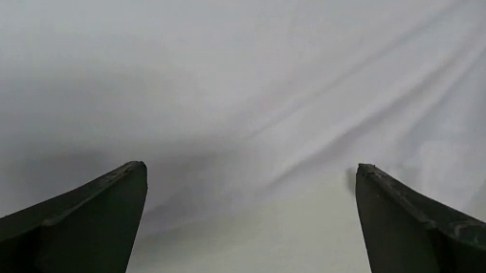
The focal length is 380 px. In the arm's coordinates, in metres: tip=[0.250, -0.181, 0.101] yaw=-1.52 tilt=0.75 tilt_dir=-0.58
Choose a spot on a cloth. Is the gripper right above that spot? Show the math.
Cloth: pixel (280, 39)
Spot straight below the gripper: (180, 116)
Gap right in the picture ≈ 0.068 m
Gap up in the picture ≈ 0.044 m
Picture right, in the arm's axes = (cos(yaw), sin(yaw)) = (cos(-1.52), sin(-1.52)) = (0.051, -0.999)
Picture up, in the arm's axes = (-sin(yaw), cos(yaw)) = (0.999, 0.051)
Move = gap right · picture right + gap up · picture up = 0.068 · (0.051, -0.999) + 0.044 · (0.999, 0.051) = (0.047, -0.066) m
Goal = tip + move = (0.250, -0.181) + (0.047, -0.066) = (0.297, -0.247) m
Length of the move = √(0.047² + (-0.066)²) = 0.081 m
Lined up (within 0.02 m)? 0.081 ≥ 0.02, so no
